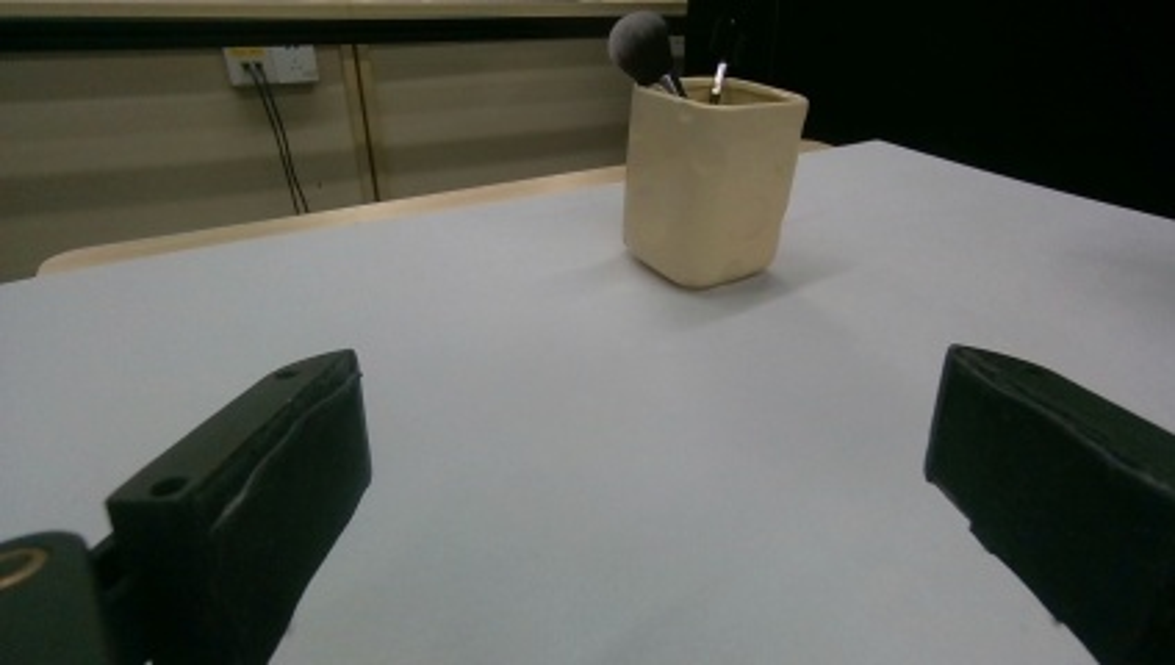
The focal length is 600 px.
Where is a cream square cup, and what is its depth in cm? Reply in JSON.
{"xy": [710, 151], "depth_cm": 31.6}
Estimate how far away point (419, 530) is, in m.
0.21
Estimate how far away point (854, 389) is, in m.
0.29
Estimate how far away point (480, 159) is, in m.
1.64
